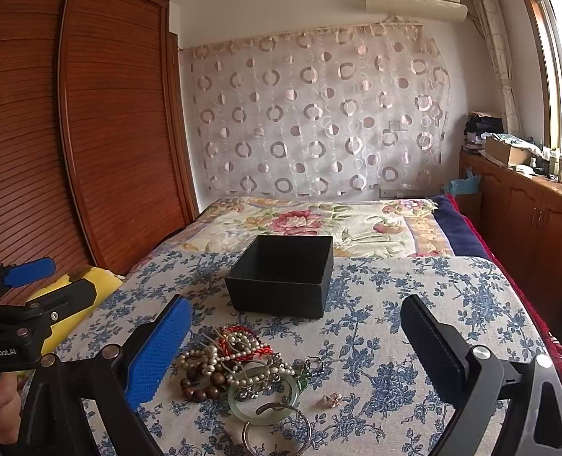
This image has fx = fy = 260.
Prompt: I want to know how far point (x=332, y=209) is from point (x=291, y=63). (Unit: cm) Return JSON.
Response: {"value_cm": 134}

Prompt: What's the camera depth reading for point (x=275, y=344) in cm? Return JSON.
Response: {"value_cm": 28}

Prompt: Check: point (x=332, y=209) nearer than 71 cm to camera? Return JSON.
Response: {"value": false}

Prompt: Can you measure point (x=361, y=317) to point (x=275, y=344) in cm? Return JSON.
Response: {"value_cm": 11}

Prompt: quick q: point (x=361, y=317) under 23 cm from the cam? Return JSON.
Response: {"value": false}

Prompt: How far does the camera sit from point (x=218, y=21) in cm? Return JSON.
Response: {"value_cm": 176}

Prompt: How far does the camera sit from point (x=280, y=53) in cm? Return JSON.
Response: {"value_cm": 179}

Prompt: what is distance of point (x=388, y=178) to the camera
(Unit: cm) Return JSON.
Response: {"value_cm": 202}

